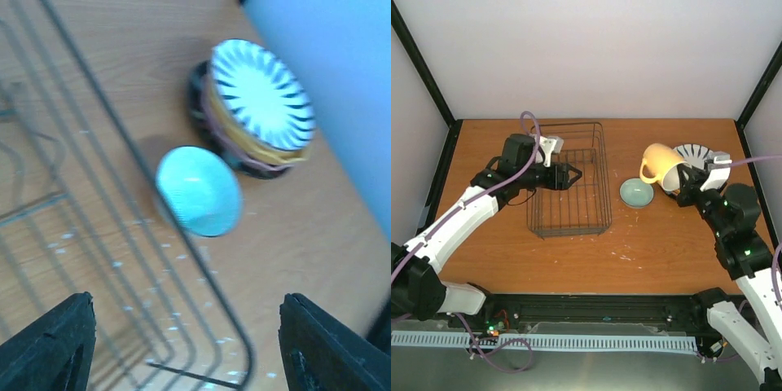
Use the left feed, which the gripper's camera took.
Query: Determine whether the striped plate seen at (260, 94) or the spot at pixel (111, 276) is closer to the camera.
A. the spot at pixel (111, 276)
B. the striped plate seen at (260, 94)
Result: A
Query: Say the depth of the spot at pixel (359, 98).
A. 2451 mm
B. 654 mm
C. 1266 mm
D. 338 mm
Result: B
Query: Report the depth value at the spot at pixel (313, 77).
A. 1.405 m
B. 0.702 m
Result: B
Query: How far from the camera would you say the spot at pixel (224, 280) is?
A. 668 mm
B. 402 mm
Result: B
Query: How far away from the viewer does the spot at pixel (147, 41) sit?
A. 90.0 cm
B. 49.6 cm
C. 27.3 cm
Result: B
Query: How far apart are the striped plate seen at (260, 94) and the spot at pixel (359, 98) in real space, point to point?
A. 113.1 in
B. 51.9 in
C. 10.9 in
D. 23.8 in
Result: C
